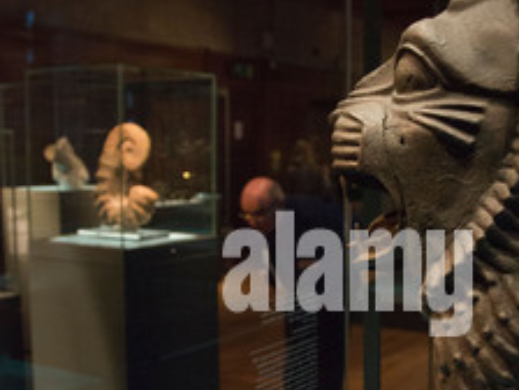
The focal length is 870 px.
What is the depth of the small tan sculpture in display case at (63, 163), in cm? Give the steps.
Opposite edges: (50, 143), (79, 189)
Physical size ≈ 16.7 cm
Size in the image = √((79 − 50)² + (189 − 143)²) = 54 px
Distance from the camera = focal length × physical size / size in the image = 870 × 16.7 / 54 = 269.1 cm
